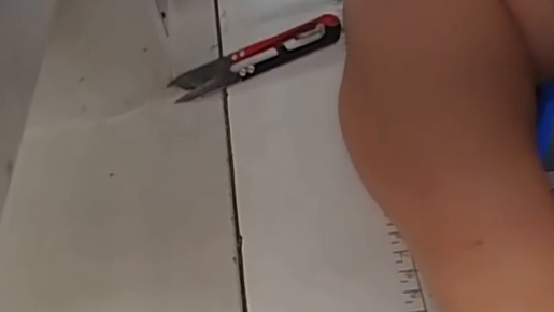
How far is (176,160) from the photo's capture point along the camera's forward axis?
330mm

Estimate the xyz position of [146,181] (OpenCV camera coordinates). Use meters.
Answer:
(-0.070, 0.014, 0.323)

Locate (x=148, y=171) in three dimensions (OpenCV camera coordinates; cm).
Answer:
(-7.0, 0.8, 32.7)

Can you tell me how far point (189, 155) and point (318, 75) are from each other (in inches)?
3.50

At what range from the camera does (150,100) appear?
1.142ft

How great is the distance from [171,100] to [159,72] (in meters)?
0.018

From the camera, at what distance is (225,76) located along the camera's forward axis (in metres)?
0.353

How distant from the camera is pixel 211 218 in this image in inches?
12.18

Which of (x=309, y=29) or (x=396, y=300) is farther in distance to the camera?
(x=309, y=29)

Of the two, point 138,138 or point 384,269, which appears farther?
point 138,138

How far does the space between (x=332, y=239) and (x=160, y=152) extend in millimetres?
107

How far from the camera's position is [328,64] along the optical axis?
0.357m

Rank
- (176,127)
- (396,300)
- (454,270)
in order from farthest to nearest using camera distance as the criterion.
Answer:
(176,127), (396,300), (454,270)

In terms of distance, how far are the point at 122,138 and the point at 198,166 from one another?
0.157 ft

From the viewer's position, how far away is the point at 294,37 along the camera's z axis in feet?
1.190

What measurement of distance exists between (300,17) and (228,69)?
70mm

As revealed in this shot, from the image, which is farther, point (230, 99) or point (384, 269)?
point (230, 99)

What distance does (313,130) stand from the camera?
0.344 meters

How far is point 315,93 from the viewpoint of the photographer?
0.351m

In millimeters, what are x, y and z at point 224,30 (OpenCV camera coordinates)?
(-34, -80, 386)

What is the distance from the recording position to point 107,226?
309 mm

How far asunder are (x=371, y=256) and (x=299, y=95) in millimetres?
107

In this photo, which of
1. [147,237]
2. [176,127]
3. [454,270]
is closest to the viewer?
[454,270]
